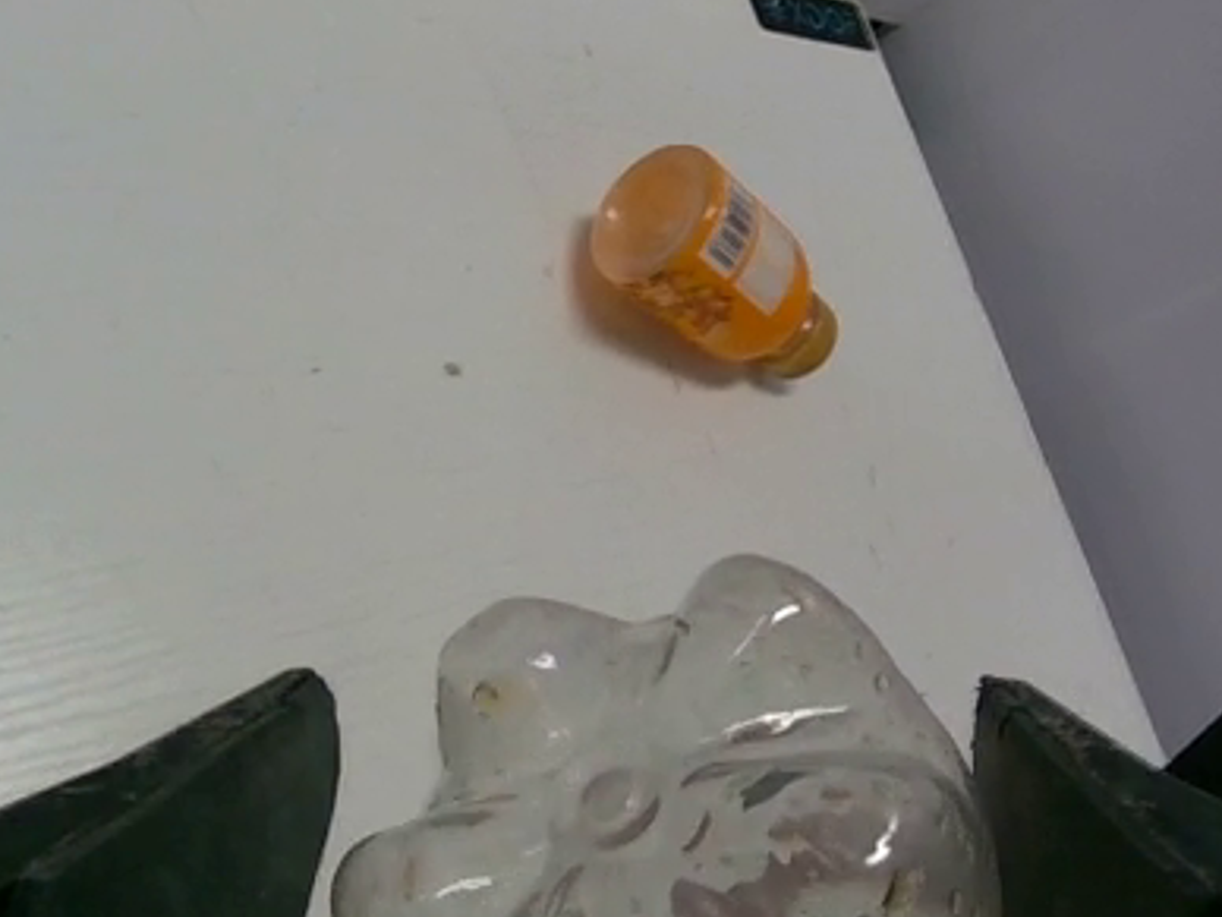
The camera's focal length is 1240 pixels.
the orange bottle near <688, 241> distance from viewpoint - 47.7 cm
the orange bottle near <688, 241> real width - 6.1 cm
